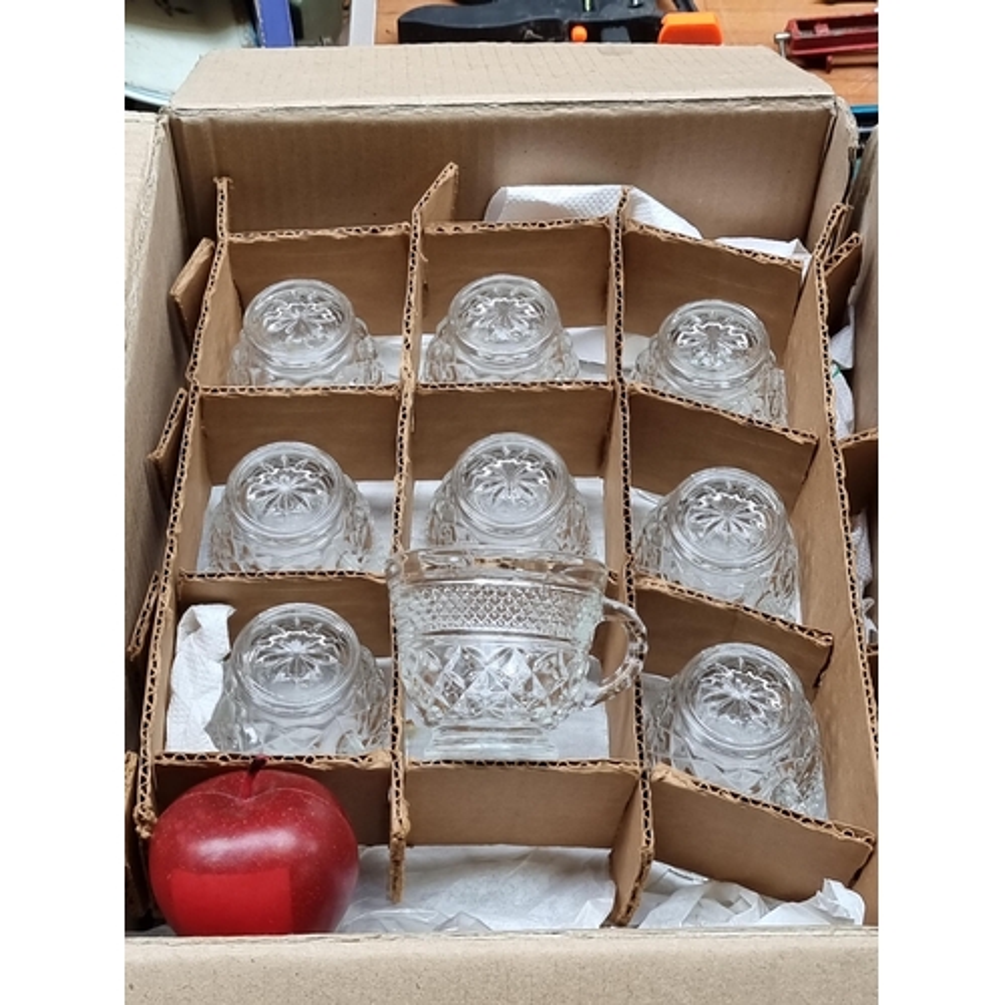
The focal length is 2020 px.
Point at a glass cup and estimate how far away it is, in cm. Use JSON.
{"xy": [503, 646], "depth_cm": 90.5}
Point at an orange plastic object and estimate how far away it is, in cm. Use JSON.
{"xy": [690, 29], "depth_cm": 126.1}
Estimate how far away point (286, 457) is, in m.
1.031
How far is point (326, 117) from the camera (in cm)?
109.6
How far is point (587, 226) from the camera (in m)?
1.105
